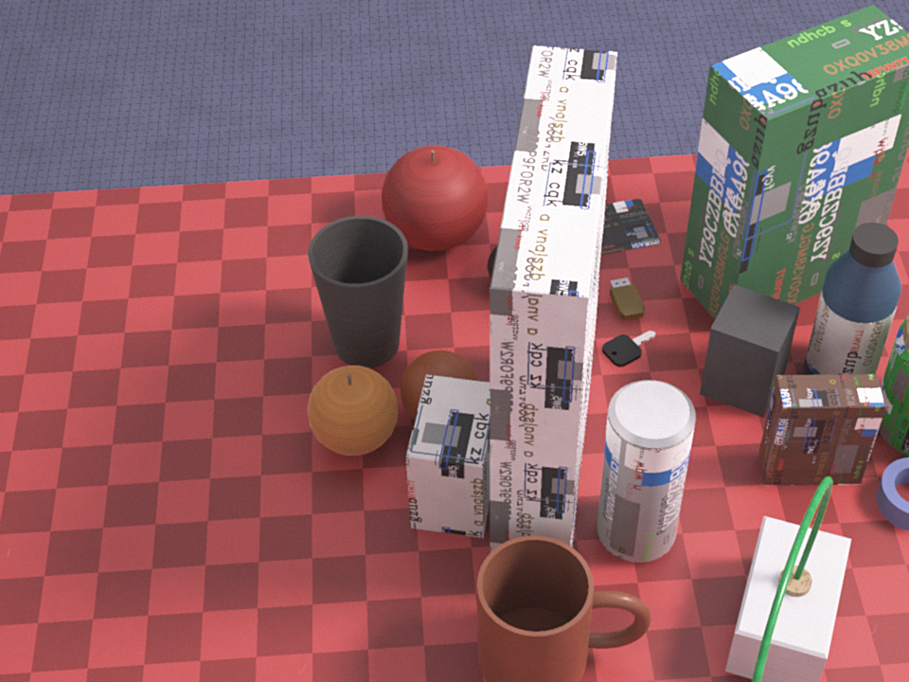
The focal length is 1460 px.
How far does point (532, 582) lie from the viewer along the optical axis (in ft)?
3.04

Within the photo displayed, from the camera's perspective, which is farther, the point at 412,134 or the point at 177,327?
the point at 412,134

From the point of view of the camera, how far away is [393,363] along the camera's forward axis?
1.09m

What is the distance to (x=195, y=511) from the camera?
1010mm

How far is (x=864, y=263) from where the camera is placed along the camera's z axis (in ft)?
3.20

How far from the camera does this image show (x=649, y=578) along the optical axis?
96.8 cm

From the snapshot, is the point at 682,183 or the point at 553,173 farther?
the point at 682,183

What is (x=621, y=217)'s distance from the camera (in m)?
1.19

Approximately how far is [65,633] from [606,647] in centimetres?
34.9

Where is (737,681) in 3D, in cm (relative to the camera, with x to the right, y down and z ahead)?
(17.7, 21.3, 91.8)

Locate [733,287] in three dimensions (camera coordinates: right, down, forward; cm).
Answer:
(19.8, -3.8, 104.0)

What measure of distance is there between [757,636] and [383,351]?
0.35 metres

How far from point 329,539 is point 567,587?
0.17 metres

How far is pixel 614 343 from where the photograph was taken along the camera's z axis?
109.9 cm

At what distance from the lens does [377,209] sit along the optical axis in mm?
1204

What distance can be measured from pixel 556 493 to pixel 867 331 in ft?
0.91
